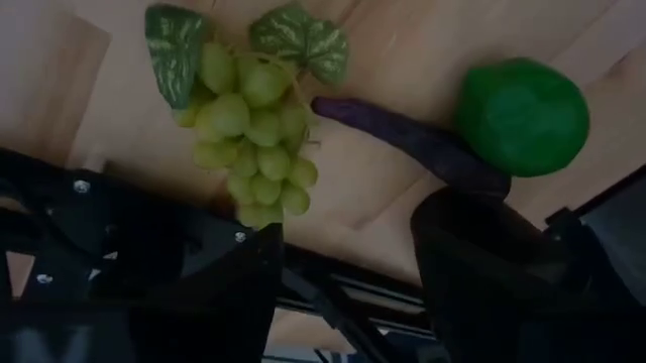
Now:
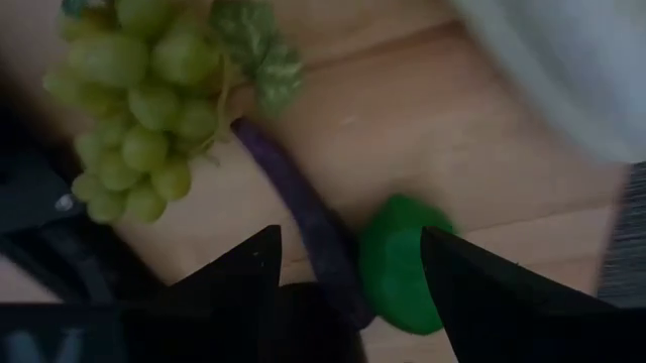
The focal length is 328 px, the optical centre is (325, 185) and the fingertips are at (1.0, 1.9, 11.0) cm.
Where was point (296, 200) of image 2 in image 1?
[389, 132]
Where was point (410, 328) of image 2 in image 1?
[548, 168]
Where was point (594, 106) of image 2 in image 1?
out of view
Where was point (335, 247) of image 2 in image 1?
[446, 147]
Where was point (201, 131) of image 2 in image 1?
[301, 125]
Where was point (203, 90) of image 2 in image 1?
[285, 96]
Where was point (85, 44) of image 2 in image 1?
[205, 120]
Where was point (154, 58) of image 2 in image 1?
[247, 97]
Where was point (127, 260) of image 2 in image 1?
[296, 255]
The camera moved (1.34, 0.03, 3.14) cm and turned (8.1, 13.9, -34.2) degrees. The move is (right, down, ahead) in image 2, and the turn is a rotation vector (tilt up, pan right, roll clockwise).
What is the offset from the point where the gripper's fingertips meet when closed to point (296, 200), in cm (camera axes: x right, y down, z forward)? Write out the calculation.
In image 1: (389, 132)
Lens distortion: small
With the camera's turn undone = (389, 132) rotated by (-8.1, -13.9, 34.2) degrees = (318, 198)
Parallax in x = 318 - 296 = 22 px
Pixels from centre = 318 - 325 = -7 px
Depth = (focal length · move right - pixels from centre · move ahead) / parallax = (328 · 1.34 - (-7) · 3.14) / 22 = (439.52 - (-21.98)) / 22 = 461.5 / 22 = 21.0 cm
Right of the camera = (x - centre x) · depth / focal length = (296 - 325) · 21.0 / 328 = -1.9 cm
Down from the camera = (y - centre y) · depth / focal length = (200 - 185) · 21.0 / 328 = 1.0 cm
From the fingertips = (right, down, depth) - fingertips = (-1.9, 1.0, 21.0) - (1.0, 1.9, 11.0) = (-2.9, -0.9, 10.0) cm
Between the fingers? no
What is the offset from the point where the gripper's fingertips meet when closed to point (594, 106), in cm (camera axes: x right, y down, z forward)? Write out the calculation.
In image 1: out of view, so can't triangulate
Estimated depth ≈ 13.3 cm
Right of the camera ≈ 11.1 cm
Down from the camera ≈ -3.2 cm
From the fingertips = (right, down, depth) - fingertips = (11.1, -3.2, 13.3) - (1.0, 1.9, 11.0) = (10.1, -5.1, 2.3) cm
Between the fingers? no
